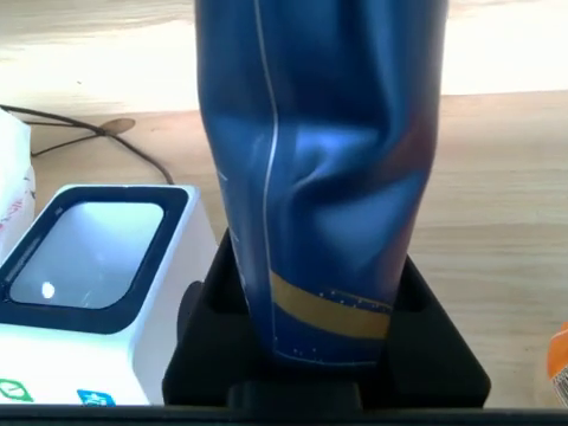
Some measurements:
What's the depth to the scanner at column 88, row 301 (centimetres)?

17.6 cm, roughly.

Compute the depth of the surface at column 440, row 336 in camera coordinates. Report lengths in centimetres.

It's 7.5 cm away.

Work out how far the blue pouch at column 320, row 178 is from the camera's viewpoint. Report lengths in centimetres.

I'd estimate 5.1 cm.

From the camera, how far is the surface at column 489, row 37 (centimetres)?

37.7 cm, roughly.

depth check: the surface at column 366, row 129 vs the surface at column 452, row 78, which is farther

The surface at column 452, row 78, it's more distant.

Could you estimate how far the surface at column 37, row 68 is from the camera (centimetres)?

46.3 cm, roughly.

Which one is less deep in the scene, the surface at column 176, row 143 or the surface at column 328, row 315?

I'd say the surface at column 328, row 315.

